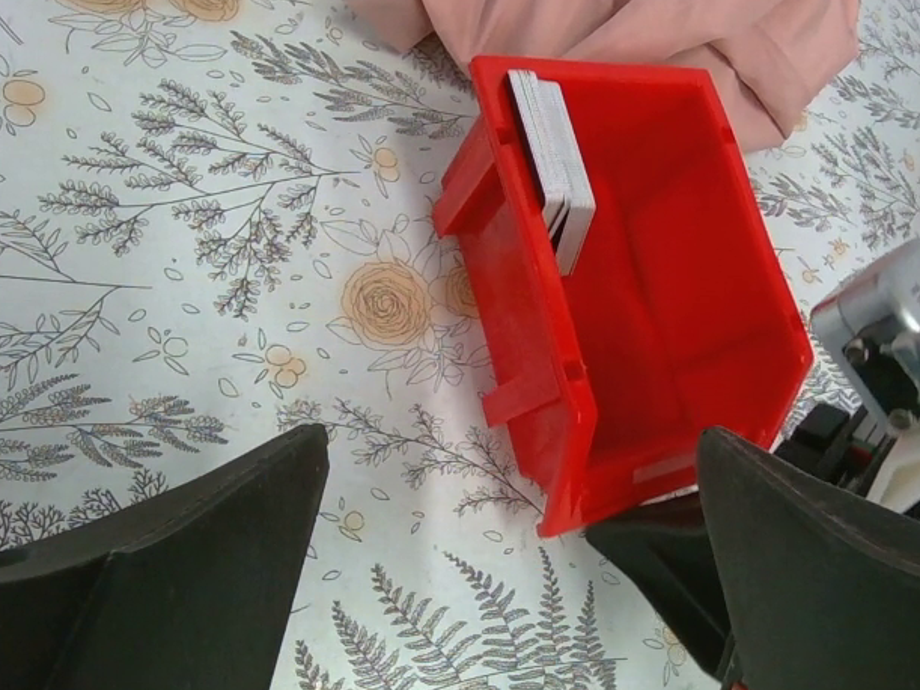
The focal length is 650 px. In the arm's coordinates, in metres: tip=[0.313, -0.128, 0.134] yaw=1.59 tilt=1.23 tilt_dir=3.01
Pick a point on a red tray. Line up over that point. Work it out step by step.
Red tray: at (664, 291)
Going straight down, the gripper lands at: (386, 498)
Gap right in the picture ≈ 0.130 m
Gap up in the picture ≈ 0.110 m
Picture right, in the arm's axes = (cos(yaw), sin(yaw)) = (cos(1.59), sin(1.59)) = (-0.019, 1.000)
Picture up, in the arm's axes = (-sin(yaw), cos(yaw)) = (-1.000, -0.019)
Move = gap right · picture right + gap up · picture up = 0.130 · (-0.019, 1.000) + 0.110 · (-1.000, -0.019) = (-0.112, 0.128) m
New position = tip + move = (0.313, -0.128) + (-0.112, 0.128) = (0.201, 0.000) m
Length of the move = √((-0.112)² + 0.128²) = 0.170 m
Lined up before moving (within 0.02 m)? 0.170 ≥ 0.02, so no
